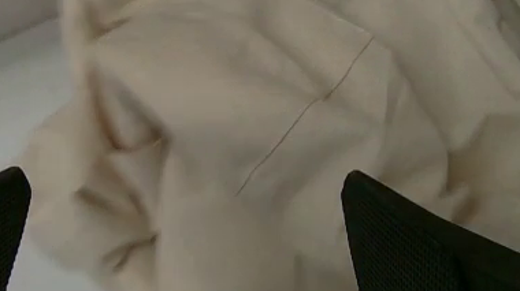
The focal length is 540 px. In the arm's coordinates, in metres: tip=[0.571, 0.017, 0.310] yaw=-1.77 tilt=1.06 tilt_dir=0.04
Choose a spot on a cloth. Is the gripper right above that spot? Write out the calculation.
Cloth: pixel (247, 77)
Going straight down, the gripper lands at: (260, 186)
Offset right in the picture ≈ -0.002 m
Offset up in the picture ≈ 0.042 m
Picture right, in the arm's axes = (cos(yaw), sin(yaw)) = (cos(-1.77), sin(-1.77)) = (-0.198, -0.980)
Picture up, in the arm's axes = (-sin(yaw), cos(yaw)) = (0.980, -0.198)
Move = offset right × picture right + offset up × picture up = -0.002 × (-0.198, -0.980) + 0.042 × (0.980, -0.198) = (0.042, -0.006) m
New position = tip + move = (0.571, 0.017) + (0.042, -0.006) = (0.613, 0.011) m
Length of the move = √(0.042² + (-0.006)²) = 0.042 m
Lined up (within 0.02 m)? 0.042 ≥ 0.02, so no
